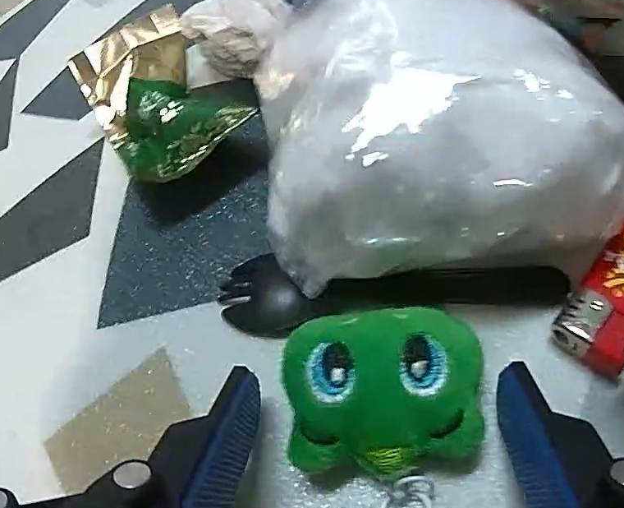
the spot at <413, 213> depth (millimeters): 116
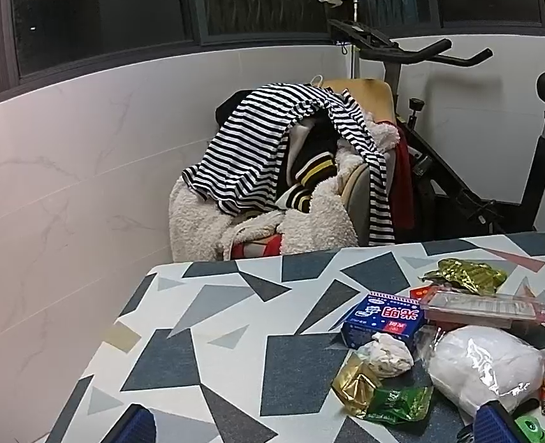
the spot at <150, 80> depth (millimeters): 1144
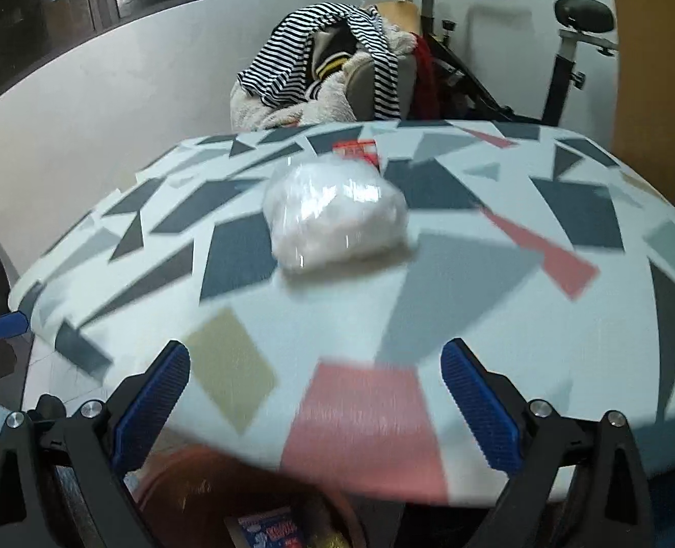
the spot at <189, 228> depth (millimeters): 330
